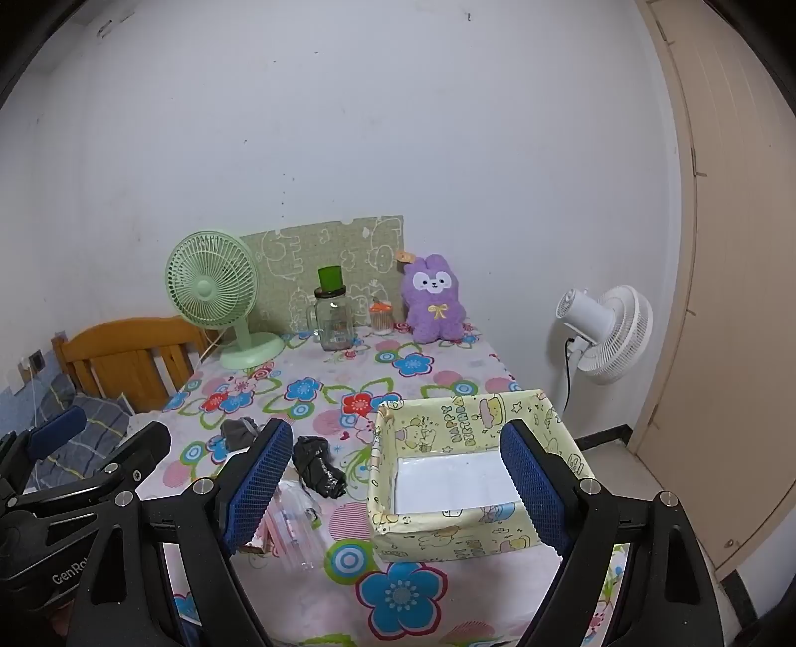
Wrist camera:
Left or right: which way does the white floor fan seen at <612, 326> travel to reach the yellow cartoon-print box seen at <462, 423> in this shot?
left
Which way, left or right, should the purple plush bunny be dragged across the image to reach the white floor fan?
right
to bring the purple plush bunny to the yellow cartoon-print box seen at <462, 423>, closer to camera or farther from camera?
closer
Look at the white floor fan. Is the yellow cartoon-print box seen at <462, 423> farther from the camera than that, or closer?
closer
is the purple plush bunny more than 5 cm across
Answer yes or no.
yes
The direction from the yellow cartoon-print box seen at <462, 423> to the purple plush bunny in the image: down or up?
up
